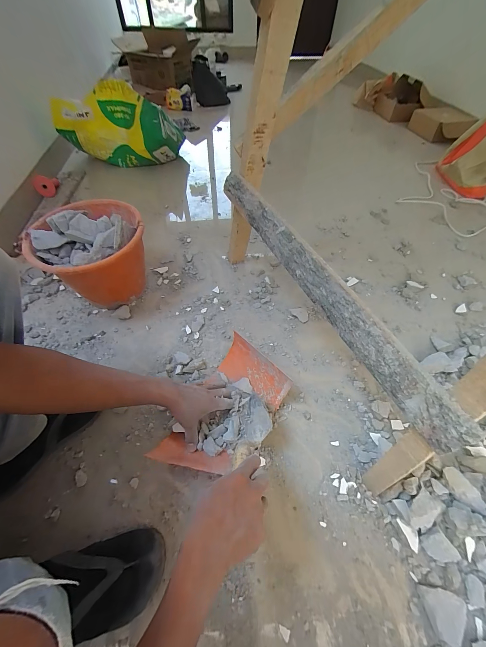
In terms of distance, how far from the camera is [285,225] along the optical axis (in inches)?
19.77

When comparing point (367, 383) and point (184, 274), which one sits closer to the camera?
point (367, 383)

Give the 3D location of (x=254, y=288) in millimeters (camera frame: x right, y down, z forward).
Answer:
(37, -111, 806)

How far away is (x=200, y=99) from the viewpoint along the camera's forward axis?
6.415ft

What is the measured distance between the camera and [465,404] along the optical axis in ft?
0.954

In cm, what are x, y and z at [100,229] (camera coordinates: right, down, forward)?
(-35.3, -23.3, 63.7)

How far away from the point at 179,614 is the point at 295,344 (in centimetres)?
53.7

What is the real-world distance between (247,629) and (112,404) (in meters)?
0.397

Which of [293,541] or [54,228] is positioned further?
[54,228]

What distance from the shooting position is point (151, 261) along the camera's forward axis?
2.977ft

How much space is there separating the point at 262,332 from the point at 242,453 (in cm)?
35.9

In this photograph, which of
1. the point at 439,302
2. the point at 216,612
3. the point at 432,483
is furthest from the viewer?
the point at 439,302

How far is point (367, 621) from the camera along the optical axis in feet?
1.300

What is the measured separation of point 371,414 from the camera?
579 mm

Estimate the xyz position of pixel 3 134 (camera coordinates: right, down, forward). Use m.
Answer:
(-0.930, -0.738, 1.003)

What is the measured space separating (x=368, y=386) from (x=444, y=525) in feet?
0.888

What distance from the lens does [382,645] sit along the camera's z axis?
383 mm

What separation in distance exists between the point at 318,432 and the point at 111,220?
0.700 meters

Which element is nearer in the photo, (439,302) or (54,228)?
(54,228)

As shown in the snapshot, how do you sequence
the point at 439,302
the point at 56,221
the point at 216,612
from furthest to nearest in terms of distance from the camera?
the point at 439,302
the point at 56,221
the point at 216,612

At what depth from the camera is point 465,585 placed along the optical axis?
1.359ft

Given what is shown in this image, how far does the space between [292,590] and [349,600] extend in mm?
90

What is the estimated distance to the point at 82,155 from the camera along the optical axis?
149.5 centimetres
